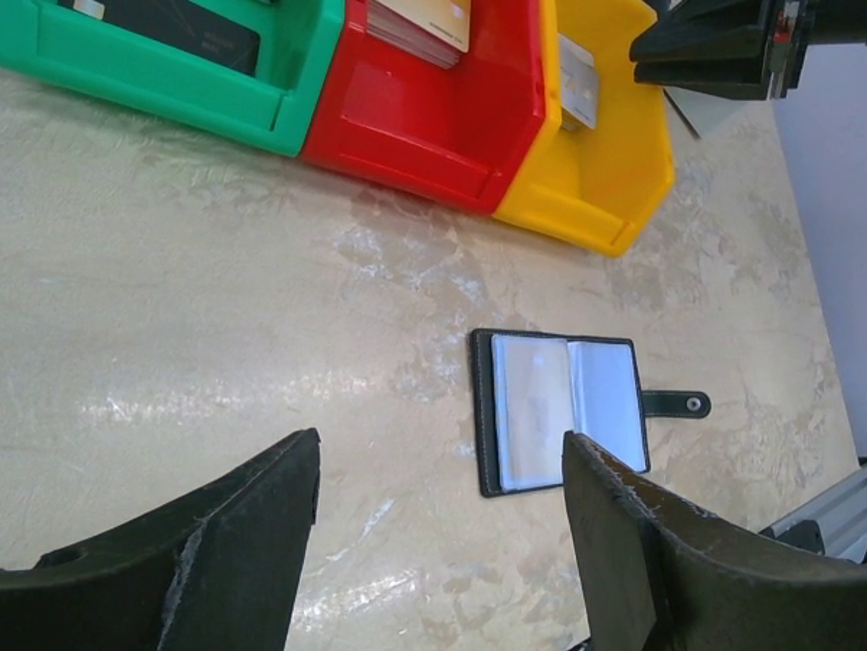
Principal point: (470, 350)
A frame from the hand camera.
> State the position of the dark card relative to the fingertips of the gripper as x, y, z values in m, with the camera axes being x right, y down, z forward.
(-0.134, -0.185, 0.125)
